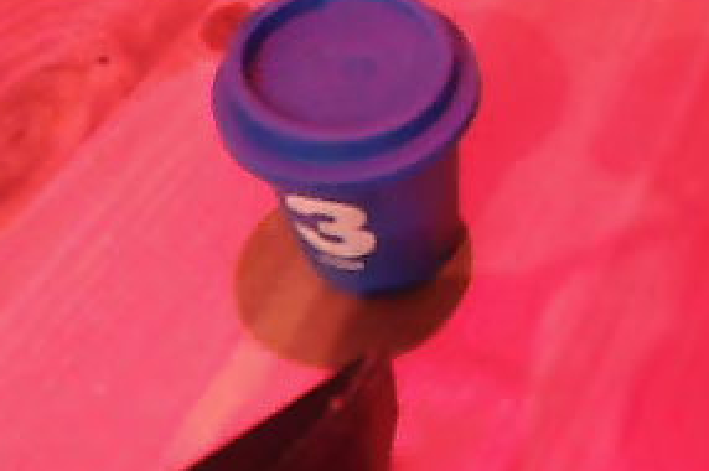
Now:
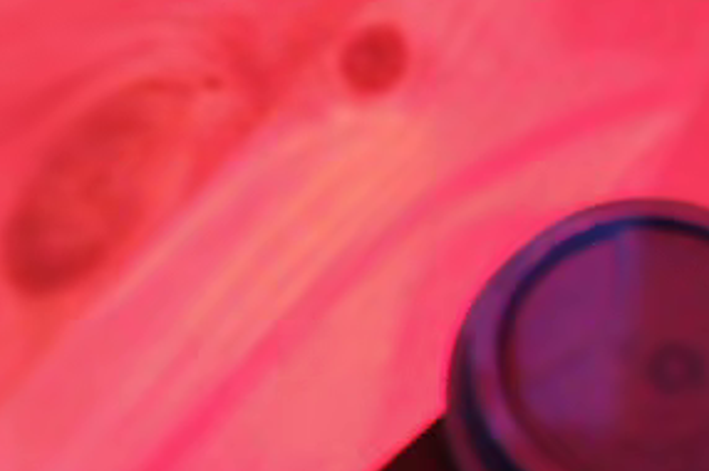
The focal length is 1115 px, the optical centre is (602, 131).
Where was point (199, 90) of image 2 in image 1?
[93, 66]
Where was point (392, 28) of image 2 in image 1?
[243, 4]
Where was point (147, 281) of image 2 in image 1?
[61, 191]
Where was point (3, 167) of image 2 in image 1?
out of view
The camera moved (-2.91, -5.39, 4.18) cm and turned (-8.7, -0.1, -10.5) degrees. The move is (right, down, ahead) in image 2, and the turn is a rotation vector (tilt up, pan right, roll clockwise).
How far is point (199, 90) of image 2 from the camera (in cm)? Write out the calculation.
Match in image 1: (93, 66)
Lens distortion: small
Corrected for the turn = (93, 66) rotated by (8.7, 0.1, 10.5) degrees = (118, -201)
Disparity in y = -201 - 90 = -291 px
Pixels from centre = -201 - 131 = -332 px
Depth = (focal length * move down - pixels from centre * move ahead) / disparity = (1115 * (-5.39) - (-332) * 4.18) / (-291) = (-6009.85 - (-1387.76)) / (-291) = -4622.09 / (-291) = 15.9 cm
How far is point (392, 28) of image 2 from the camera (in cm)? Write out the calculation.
Match in image 1: (243, 4)
Lens distortion: small
Corrected for the turn = (243, 4) rotated by (8.7, 0.1, 10.5) degrees = (279, -237)
Disparity in y = -237 - 28 = -265 px
Pixels from centre = -237 - 131 = -368 px
Depth = (focal length * move down - pixels from centre * move ahead) / disparity = (1115 * (-5.39) - (-368) * 4.18) / (-265) = (-6009.85 - (-1538.24)) / (-265) = -4471.61 / (-265) = 16.9 cm
